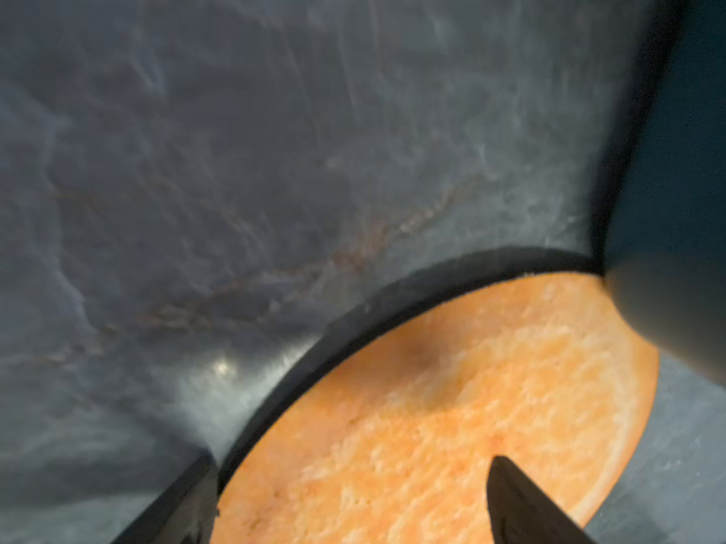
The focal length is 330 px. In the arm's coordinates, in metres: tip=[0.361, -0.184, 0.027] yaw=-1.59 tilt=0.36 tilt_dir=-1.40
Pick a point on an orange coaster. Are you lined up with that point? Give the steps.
Orange coaster: at (521, 373)
Going straight down, the gripper lands at: (336, 464)
Offset right in the image ≈ 0.063 m
Offset up in the image ≈ 0.017 m
Image right, in the arm's axes = (cos(yaw), sin(yaw)) = (cos(-1.59), sin(-1.59)) = (-0.019, -1.000)
Image up, in the arm's axes = (-sin(yaw), cos(yaw)) = (1.000, -0.019)
Move = offset right × image right + offset up × image up = 0.063 × (-0.019, -1.000) + 0.017 × (1.000, -0.019) = (0.016, -0.063) m
New position = tip + move = (0.361, -0.184) + (0.016, -0.063) = (0.377, -0.247) m
Distance to move = √(0.016² + (-0.063)²) = 0.065 m
Lined up (within 0.02 m)? 0.065 ≥ 0.02, so no
